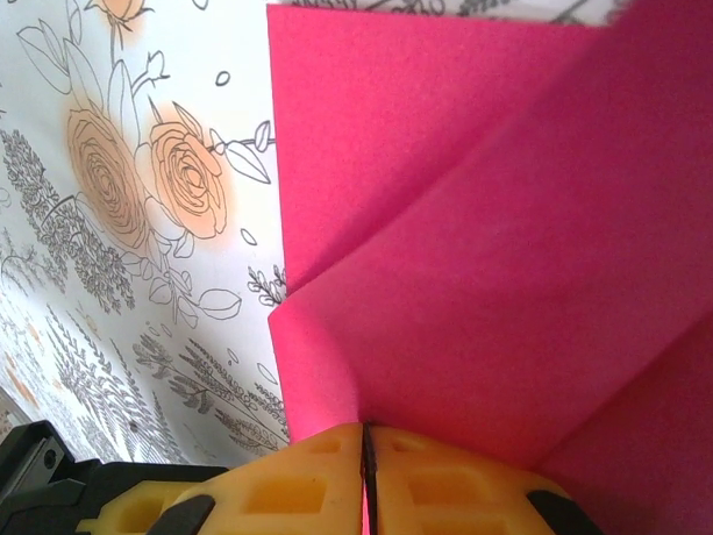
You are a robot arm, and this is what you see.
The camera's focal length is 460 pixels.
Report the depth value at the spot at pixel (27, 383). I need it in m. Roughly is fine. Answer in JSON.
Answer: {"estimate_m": 0.40}
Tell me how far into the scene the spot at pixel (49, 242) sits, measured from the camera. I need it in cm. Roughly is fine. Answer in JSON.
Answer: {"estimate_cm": 18}
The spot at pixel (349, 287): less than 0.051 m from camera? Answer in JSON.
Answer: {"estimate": false}
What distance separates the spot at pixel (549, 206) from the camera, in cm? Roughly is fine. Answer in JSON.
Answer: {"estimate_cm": 5}
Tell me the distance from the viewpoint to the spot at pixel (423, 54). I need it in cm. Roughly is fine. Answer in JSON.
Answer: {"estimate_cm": 5}
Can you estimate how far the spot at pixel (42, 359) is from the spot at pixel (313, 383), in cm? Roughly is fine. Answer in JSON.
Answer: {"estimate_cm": 29}
